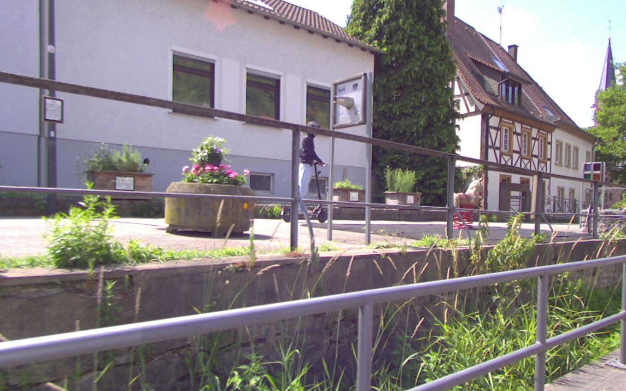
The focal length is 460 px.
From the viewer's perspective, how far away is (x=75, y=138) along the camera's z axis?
1219cm

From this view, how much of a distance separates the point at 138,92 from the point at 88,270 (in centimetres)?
102

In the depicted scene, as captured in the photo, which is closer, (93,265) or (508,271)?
(93,265)

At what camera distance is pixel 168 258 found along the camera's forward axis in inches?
117

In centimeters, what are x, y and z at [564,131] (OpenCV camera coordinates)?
(1613, -391, 2935)

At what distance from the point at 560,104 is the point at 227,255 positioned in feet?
125

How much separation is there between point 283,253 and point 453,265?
210 cm

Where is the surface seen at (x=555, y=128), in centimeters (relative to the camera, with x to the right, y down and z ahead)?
(1490, -391, 2815)

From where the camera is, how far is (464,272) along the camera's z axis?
15.4 ft

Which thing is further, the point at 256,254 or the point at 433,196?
the point at 433,196

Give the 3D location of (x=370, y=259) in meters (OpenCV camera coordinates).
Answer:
(0.49, 0.52, 3.84)

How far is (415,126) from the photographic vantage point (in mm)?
18617

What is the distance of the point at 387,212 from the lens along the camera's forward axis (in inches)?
505

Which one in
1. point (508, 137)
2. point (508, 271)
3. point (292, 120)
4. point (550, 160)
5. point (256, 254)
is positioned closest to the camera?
point (256, 254)

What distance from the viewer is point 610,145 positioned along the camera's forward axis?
115 ft

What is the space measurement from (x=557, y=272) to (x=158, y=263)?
546 centimetres

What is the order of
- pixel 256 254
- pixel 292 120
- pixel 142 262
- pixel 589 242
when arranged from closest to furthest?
pixel 142 262 < pixel 256 254 < pixel 292 120 < pixel 589 242

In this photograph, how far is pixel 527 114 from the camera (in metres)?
25.1

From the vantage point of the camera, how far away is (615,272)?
7.40 m

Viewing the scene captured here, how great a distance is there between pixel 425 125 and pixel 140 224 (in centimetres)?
1607

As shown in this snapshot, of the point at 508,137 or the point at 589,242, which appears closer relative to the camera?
the point at 589,242

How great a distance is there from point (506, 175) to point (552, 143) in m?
6.22

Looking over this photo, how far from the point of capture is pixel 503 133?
23.7 metres
